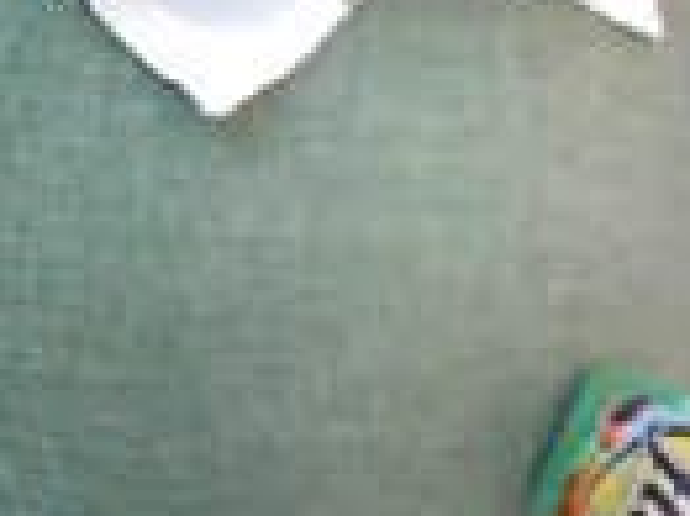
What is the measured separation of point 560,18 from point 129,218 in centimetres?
18.4

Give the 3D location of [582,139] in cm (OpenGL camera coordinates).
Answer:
(9.8, 4.6, -15.5)

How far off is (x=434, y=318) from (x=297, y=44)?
9.7 cm

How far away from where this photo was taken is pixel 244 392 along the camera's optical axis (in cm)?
13.4

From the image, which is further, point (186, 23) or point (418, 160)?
point (418, 160)

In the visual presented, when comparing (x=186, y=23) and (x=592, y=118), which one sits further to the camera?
(x=592, y=118)

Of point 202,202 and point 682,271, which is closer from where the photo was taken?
point 202,202

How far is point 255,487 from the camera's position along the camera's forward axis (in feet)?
0.447

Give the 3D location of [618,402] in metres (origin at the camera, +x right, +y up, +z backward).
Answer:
(0.105, -0.066, -0.148)

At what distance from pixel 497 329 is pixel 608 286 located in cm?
5.9

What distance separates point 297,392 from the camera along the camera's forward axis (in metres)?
0.138

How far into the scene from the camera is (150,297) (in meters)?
0.125

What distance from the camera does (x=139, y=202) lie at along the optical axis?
122 millimetres

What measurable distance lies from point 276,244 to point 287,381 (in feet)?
0.143

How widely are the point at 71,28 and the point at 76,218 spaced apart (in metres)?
0.059

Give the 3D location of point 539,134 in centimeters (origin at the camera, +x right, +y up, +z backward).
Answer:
(7.5, 4.6, -15.0)

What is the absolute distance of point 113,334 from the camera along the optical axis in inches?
4.84

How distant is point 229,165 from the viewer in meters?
0.127

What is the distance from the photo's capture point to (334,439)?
0.464 ft

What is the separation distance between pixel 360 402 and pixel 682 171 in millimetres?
189

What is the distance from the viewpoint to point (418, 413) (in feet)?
0.484
